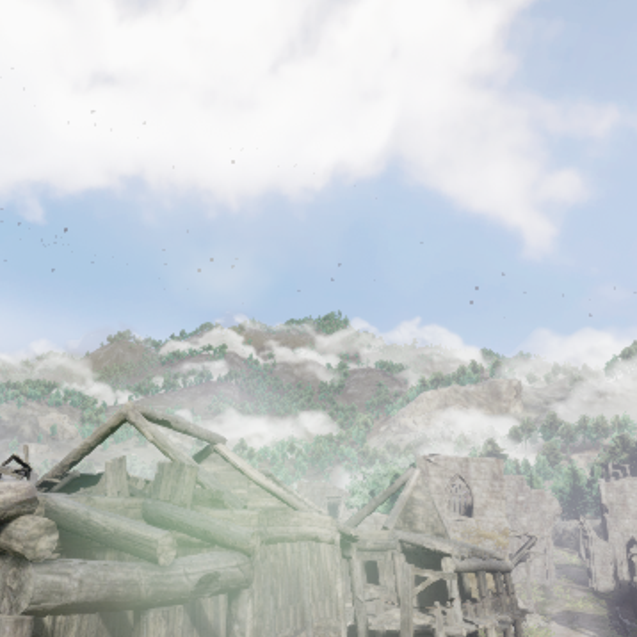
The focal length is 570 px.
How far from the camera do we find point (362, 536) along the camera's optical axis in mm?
25103

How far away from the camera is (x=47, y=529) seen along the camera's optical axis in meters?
5.62

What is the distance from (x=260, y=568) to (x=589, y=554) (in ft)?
189

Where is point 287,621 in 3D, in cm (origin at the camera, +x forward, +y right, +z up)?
(1460, -94, -793)

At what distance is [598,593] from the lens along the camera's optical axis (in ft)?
190

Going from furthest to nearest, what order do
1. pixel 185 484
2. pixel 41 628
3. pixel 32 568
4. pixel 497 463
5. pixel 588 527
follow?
pixel 588 527 > pixel 497 463 > pixel 185 484 > pixel 41 628 > pixel 32 568

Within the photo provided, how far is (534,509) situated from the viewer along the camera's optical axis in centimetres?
6420

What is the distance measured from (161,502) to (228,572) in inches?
89.9

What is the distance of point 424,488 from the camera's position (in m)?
29.6

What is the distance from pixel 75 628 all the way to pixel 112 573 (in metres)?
2.90

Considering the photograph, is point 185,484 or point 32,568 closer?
point 32,568

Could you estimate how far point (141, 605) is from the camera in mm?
6799

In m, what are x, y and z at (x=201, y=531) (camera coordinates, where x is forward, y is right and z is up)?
(9.56, -2.10, -3.73)

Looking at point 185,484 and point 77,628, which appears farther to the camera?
point 185,484

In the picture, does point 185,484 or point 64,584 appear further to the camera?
point 185,484

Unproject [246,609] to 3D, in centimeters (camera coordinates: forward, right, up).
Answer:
(889, -123, -469)

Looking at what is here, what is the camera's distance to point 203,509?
1215cm

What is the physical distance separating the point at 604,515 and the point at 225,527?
63586mm

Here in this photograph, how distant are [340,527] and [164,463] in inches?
334

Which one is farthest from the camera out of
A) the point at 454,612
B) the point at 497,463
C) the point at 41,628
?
the point at 497,463

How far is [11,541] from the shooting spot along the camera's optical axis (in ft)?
17.8

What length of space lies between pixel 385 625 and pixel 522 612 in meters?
14.2

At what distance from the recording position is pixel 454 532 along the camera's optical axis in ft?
140
